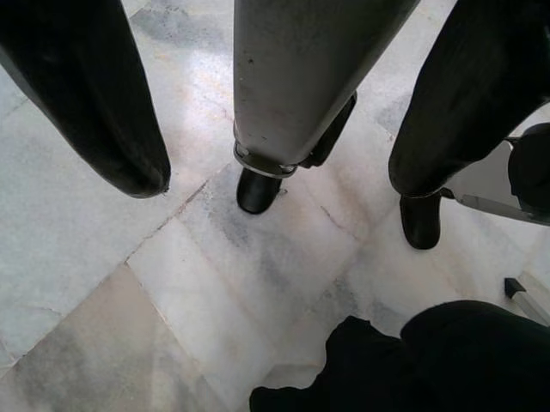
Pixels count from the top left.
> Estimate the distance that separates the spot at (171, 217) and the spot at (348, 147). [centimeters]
roughly 34.2 centimeters
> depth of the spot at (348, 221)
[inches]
roughly 24.0 inches
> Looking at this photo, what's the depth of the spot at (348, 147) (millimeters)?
roughly 628 millimeters
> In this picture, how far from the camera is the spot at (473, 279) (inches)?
roughly 24.2 inches
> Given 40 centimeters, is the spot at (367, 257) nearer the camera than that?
no
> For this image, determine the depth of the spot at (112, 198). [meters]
roughly 0.574 meters
